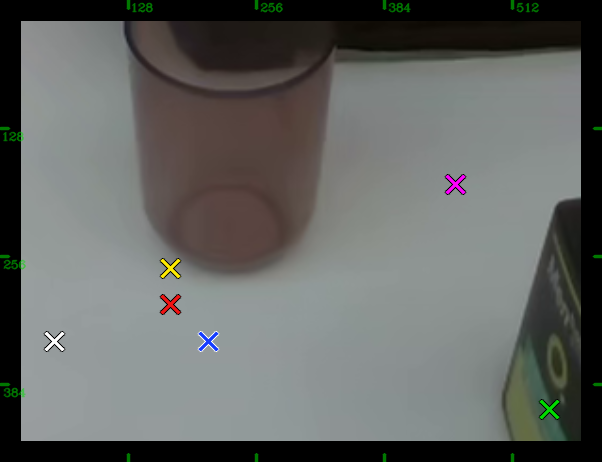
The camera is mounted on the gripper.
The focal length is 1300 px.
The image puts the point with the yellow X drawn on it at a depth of 47.2 cm.
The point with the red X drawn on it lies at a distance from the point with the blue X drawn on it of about 2.1 cm.
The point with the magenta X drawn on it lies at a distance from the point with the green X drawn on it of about 14.1 cm.
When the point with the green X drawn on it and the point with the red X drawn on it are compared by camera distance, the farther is the point with the red X drawn on it.
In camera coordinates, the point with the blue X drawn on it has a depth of 45.2 cm.
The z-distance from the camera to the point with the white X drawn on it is 44.8 cm.
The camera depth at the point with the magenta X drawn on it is 50.8 cm.
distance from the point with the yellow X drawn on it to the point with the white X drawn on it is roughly 5.1 cm
